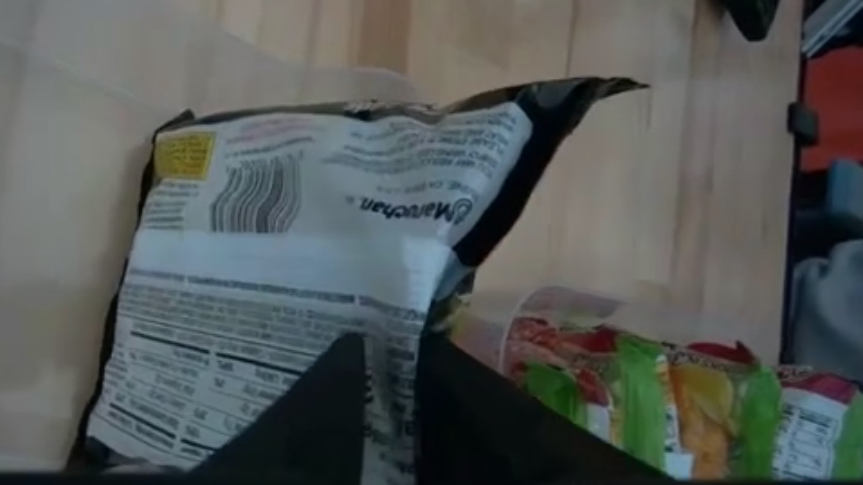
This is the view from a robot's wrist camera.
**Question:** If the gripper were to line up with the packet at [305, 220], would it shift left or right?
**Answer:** Left, judging by the image.

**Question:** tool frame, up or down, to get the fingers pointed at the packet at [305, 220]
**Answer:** You'd move up.

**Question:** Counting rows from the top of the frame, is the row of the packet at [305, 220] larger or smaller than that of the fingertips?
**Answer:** The row number is smaller for the packet at [305, 220].

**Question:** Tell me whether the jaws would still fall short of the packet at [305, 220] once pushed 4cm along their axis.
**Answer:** no

